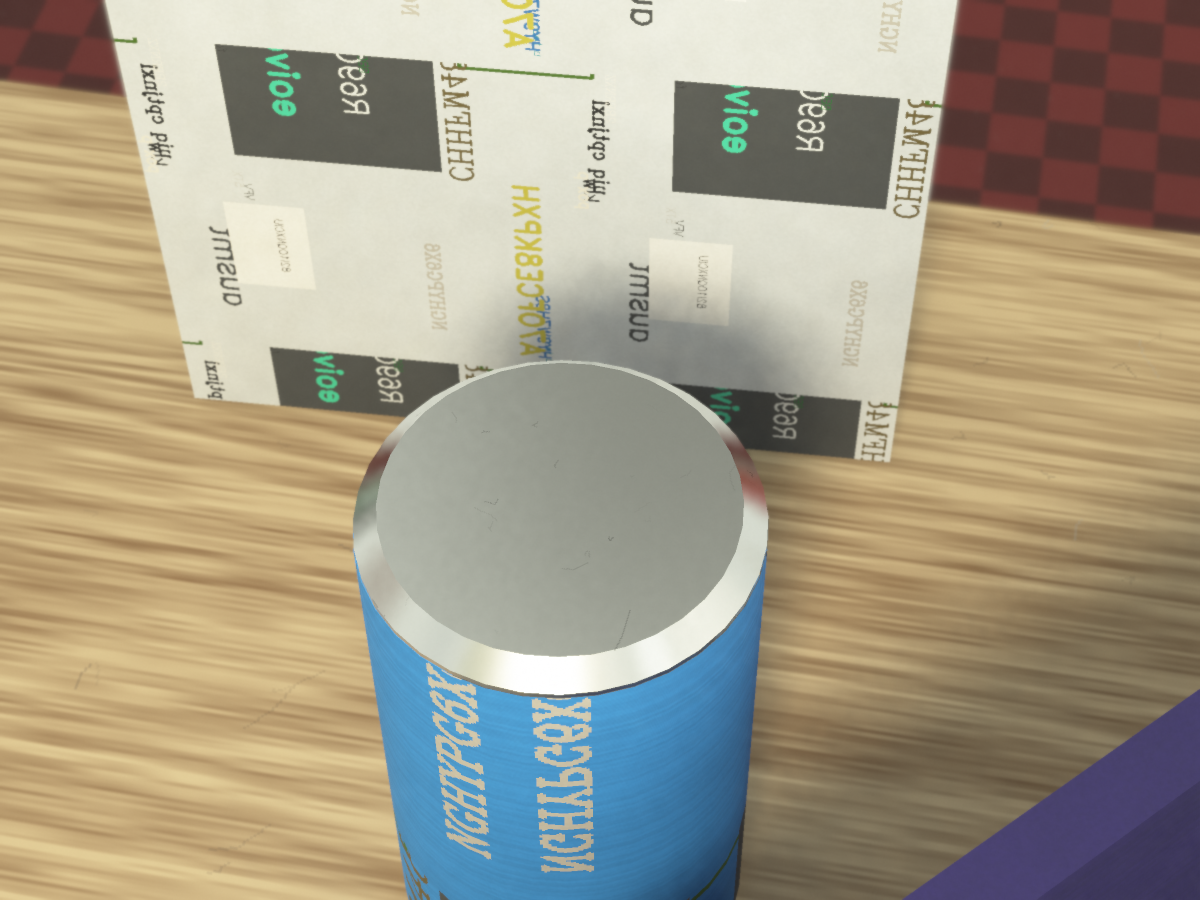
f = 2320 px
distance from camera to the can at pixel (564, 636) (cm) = 35
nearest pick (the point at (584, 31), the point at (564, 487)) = point at (564, 487)
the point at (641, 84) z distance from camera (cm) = 44
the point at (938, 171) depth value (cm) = 165
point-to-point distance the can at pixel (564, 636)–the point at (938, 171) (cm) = 134
